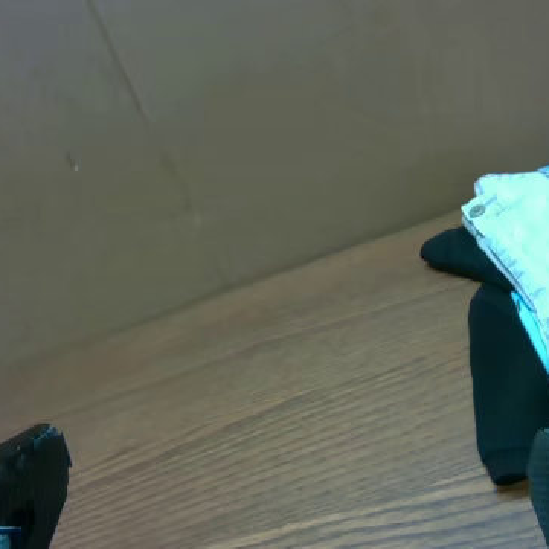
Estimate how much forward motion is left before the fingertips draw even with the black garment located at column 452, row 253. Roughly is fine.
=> 38 centimeters.
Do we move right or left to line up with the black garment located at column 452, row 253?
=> Right.
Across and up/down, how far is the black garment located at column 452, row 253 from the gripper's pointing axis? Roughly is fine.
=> Right 15 centimeters, down 12 centimeters.
